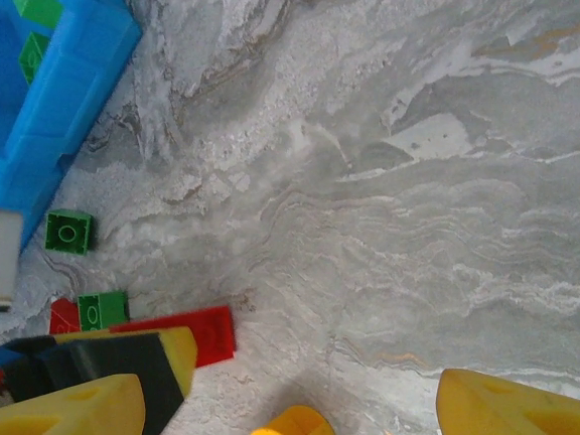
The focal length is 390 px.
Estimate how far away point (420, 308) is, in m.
0.175
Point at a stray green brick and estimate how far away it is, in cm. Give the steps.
Position in the image: (68, 229)
Endpoints: (46, 228), (91, 235)
Size in pixels = √((91 - 46)² + (235 - 228)²) = 46 px
Physical size ≈ 3.6 cm
Depth = focal length × physical size / size in pixels = 390 × 3.6 / 46 = 30.5 cm
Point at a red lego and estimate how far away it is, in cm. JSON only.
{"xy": [209, 324], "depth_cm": 22.7}
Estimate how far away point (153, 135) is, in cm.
27.9
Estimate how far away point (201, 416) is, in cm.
25.9
